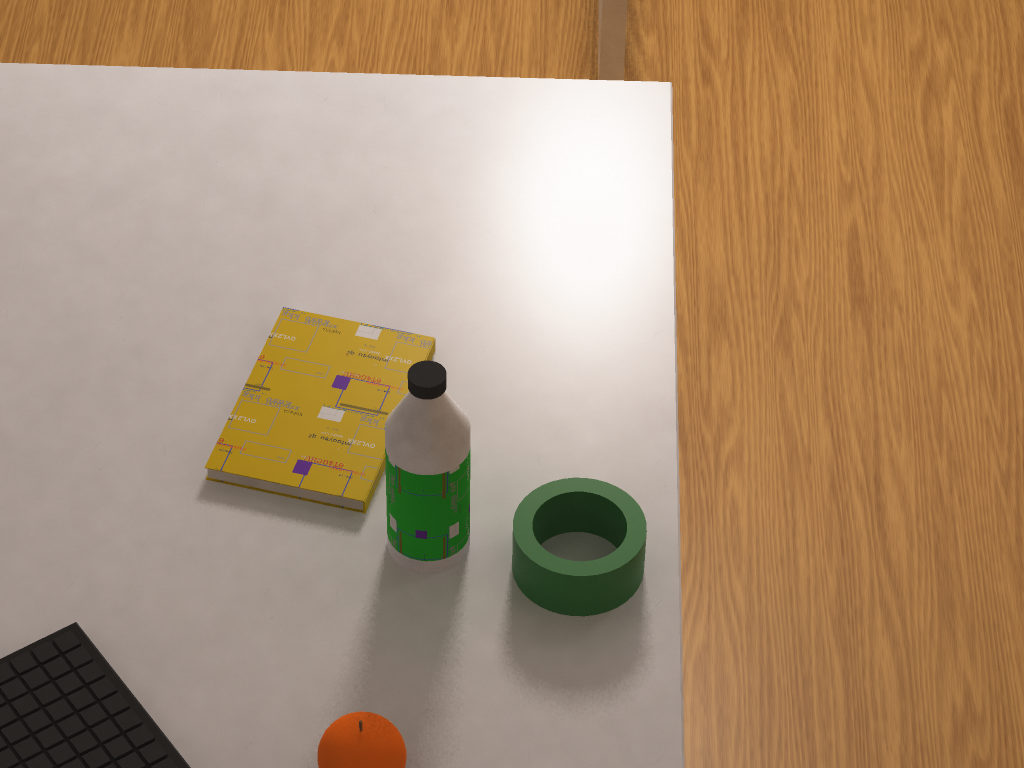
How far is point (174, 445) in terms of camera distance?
7.956 ft

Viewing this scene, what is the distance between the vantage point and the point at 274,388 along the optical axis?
2.455 meters

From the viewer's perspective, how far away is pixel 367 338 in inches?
98.45

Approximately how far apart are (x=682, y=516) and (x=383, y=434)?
0.917m

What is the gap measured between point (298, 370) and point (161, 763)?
0.435m

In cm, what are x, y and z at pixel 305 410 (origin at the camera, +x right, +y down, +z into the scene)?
(-17.5, 2.2, 243.6)

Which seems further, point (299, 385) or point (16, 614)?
point (299, 385)

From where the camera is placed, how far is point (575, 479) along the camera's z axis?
2337 mm

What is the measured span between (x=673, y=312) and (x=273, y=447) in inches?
15.37

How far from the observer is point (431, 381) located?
2209mm

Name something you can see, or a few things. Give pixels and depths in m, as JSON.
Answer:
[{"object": "bottle", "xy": [427, 474], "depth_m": 2.245}]

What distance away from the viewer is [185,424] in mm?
2443

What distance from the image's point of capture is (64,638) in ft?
7.379

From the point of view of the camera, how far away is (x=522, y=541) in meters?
2.287

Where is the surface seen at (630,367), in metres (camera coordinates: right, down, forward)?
(0.103, -0.014, 2.501)

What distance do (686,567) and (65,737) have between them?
1168 mm

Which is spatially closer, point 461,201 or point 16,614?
point 16,614

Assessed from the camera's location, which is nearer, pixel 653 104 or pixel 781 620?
pixel 653 104
